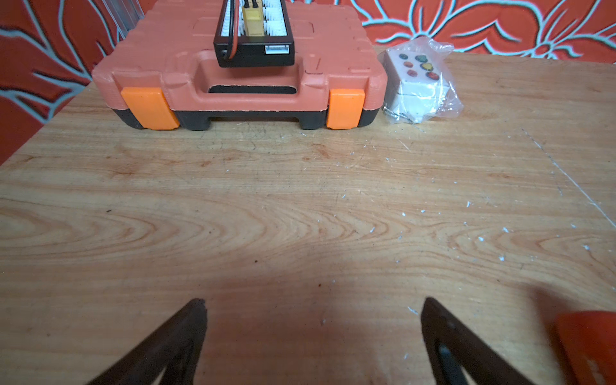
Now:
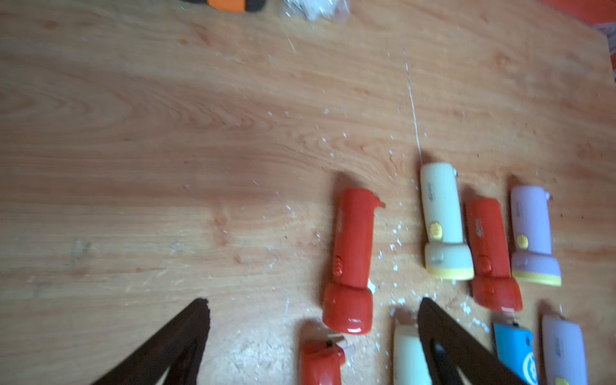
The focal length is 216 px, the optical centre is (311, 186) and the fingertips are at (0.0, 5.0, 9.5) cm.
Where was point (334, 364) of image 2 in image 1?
out of view
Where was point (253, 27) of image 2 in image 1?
[365, 137]
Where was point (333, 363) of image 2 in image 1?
out of view
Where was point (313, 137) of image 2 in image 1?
[466, 237]
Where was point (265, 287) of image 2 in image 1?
out of view
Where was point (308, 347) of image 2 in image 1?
out of view
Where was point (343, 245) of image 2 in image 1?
out of view
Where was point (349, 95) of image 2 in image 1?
[487, 182]
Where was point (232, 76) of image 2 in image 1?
[355, 182]
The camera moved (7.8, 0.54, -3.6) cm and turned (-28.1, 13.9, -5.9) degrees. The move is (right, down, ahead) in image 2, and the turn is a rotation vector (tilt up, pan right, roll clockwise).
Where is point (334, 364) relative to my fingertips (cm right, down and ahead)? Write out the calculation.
In image 1: out of view, so can't triangulate
Estimated depth ≈ 18.8 cm
Right of the camera ≈ 2.0 cm
Down from the camera ≈ 14.6 cm
From the fingertips = (right, down, depth) - fingertips = (2.0, 14.6, 18.8) - (0.0, 5.0, 9.5) = (2.0, 9.6, 9.3) cm
Would closing now pinch that exact spot? no
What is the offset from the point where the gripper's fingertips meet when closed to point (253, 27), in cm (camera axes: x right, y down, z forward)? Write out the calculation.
In image 1: (365, 137)
Lens distortion: small
With the camera's turn undone = (365, 137) rotated by (28.1, -13.9, 5.9) degrees = (330, 9)
Disparity in x = 330 - 253 = 77 px
Pixels from centre = 330 - 311 = 19 px
Depth = (focal length × move right - pixels from centre × move ahead) / disparity = (216 × 7.8 - 19 × (-3.6)) / 77 = (1684.8 - (-68.4)) / 77 = 1753.2 / 77 = 22.8 cm
Right of the camera ≈ -6.1 cm
Down from the camera ≈ -15.7 cm
From the fingertips = (right, down, depth) - fingertips = (-6.1, -15.7, 22.8) - (0.0, 5.0, 9.5) = (-6.1, -20.7, 13.3) cm
Would closing now pinch that exact spot? no
